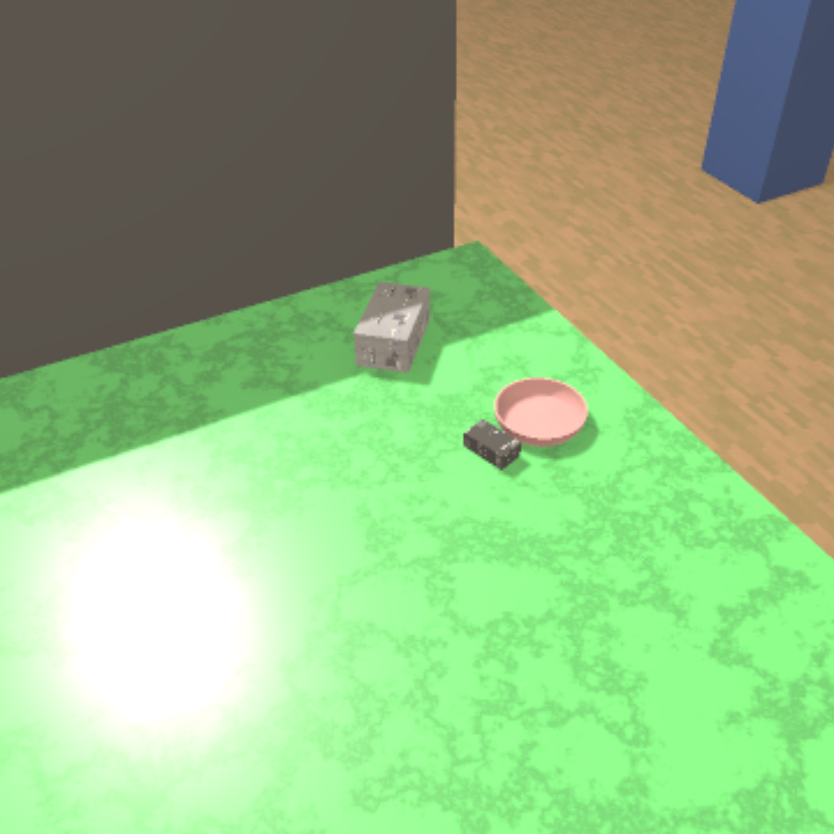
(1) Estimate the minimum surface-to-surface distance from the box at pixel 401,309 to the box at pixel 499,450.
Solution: 143 mm
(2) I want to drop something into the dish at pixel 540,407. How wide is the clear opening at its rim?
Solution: 105 mm
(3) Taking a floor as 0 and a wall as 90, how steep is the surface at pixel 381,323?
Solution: 1 degree
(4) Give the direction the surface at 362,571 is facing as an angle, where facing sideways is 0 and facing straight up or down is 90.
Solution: 90 degrees
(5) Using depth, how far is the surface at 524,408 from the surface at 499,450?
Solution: 103 mm
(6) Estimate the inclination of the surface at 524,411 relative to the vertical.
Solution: 89 degrees
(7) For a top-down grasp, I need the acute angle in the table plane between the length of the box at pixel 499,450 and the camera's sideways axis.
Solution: 45 degrees
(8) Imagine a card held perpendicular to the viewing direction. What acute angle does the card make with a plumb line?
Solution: 42 degrees
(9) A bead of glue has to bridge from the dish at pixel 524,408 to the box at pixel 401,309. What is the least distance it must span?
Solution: 128 mm
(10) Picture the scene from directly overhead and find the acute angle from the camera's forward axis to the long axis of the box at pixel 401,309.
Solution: 15 degrees
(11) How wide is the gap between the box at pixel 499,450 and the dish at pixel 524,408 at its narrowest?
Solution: 9 mm
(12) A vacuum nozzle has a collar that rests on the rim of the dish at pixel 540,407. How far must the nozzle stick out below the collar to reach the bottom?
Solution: 19 mm
